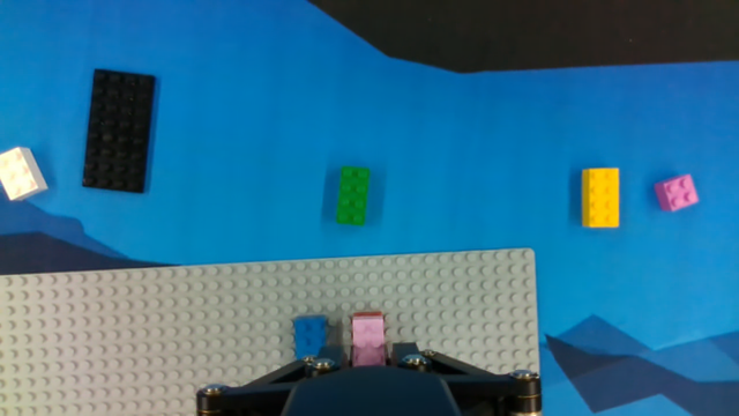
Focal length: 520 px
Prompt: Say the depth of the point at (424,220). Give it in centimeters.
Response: 29.5 centimeters

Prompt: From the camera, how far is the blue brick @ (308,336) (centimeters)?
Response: 27.8 centimeters

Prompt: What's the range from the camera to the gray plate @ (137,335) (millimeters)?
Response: 289 millimeters

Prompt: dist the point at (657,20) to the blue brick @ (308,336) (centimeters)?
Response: 26.4 centimeters

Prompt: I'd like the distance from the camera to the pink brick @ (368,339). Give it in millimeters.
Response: 277 millimeters

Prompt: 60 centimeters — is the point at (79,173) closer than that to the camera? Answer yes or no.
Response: yes

